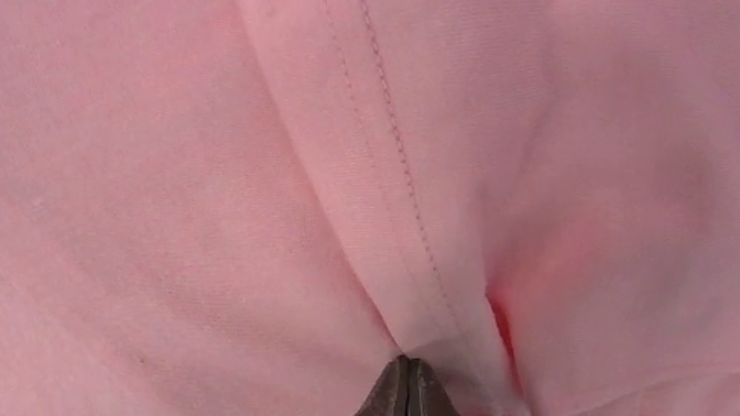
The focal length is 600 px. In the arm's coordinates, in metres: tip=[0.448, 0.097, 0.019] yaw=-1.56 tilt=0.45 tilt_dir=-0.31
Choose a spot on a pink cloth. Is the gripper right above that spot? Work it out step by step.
Pink cloth: at (585, 172)
Going straight down, the gripper lands at: (404, 371)
Offset right in the image ≈ 0.041 m
Offset up in the image ≈ 0.051 m
Image right, in the arm's axes = (cos(yaw), sin(yaw)) = (cos(-1.56), sin(-1.56)) = (0.011, -1.000)
Image up, in the arm's axes = (-sin(yaw), cos(yaw)) = (1.000, 0.011)
Move = offset right · image right + offset up · image up = 0.041 · (0.011, -1.000) + 0.051 · (1.000, 0.011) = (0.051, -0.040) m
Goal = tip + move = (0.448, 0.097) + (0.051, -0.040) = (0.499, 0.057) m
Length of the move = √(0.051² + (-0.040)²) = 0.065 m
Lined up (within 0.02 m)? 0.065 ≥ 0.02, so no
